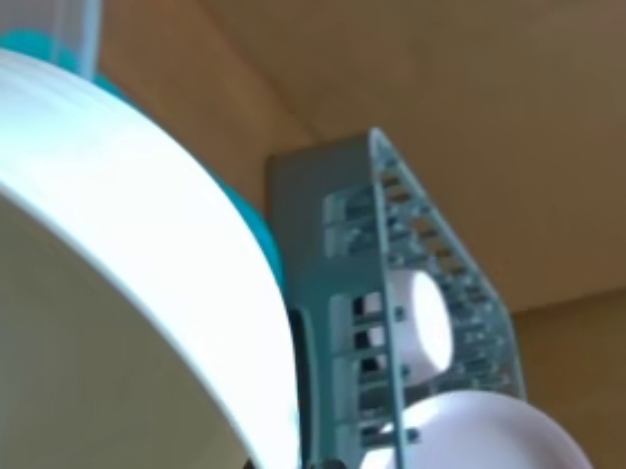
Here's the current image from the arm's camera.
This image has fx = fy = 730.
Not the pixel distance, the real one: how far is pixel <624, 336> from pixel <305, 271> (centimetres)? The real-world distance between pixel <624, 336> and pixel <305, 271> is approximately 75.2 centimetres.
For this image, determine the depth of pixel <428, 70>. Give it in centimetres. Pixel <428, 70> appears at a camera distance of 72.4 centimetres.
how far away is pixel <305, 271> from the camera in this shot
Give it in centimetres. Pixel <305, 271> is at a depth of 60.4 centimetres.
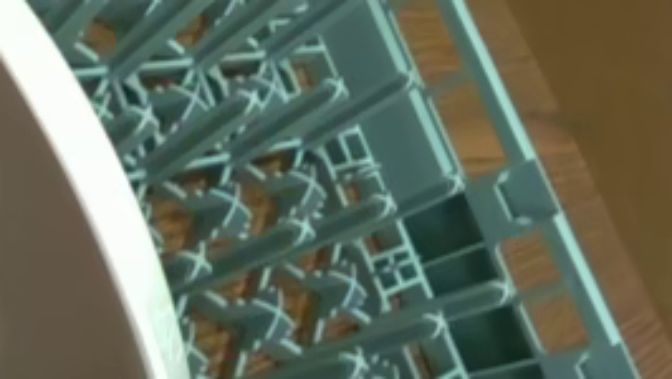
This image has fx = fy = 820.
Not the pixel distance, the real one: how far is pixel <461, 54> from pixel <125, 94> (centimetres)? The real-world distance between pixel <461, 54> and pixel <125, 94> is approximately 17.2 centimetres.
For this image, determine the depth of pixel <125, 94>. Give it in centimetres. Pixel <125, 94> appears at a camera distance of 37.4 centimetres.
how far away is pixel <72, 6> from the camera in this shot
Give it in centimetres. Pixel <72, 6> is at a depth of 33.9 centimetres.
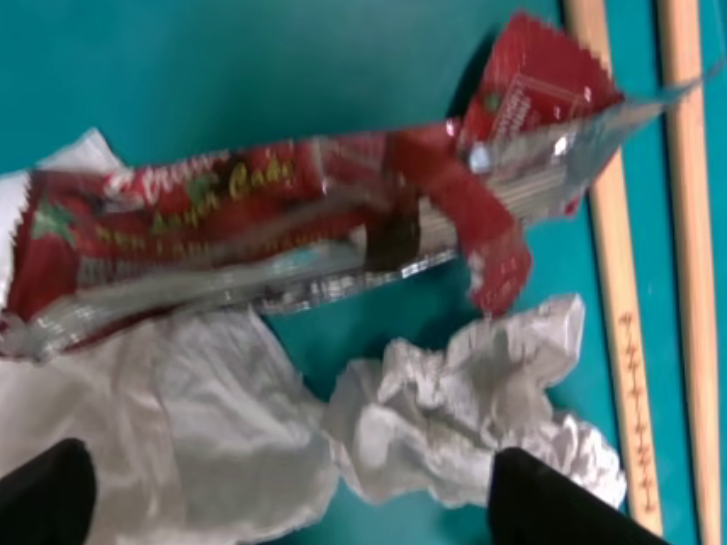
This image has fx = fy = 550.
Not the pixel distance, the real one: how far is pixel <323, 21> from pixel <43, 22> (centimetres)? The real-world distance between pixel <323, 21> and pixel <43, 22> is approximately 6.6 centimetres.
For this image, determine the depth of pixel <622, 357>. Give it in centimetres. Pixel <622, 357> appears at a camera distance of 15.3 centimetres.
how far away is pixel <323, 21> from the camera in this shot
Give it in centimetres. Pixel <323, 21> is at a depth of 12.6 centimetres.
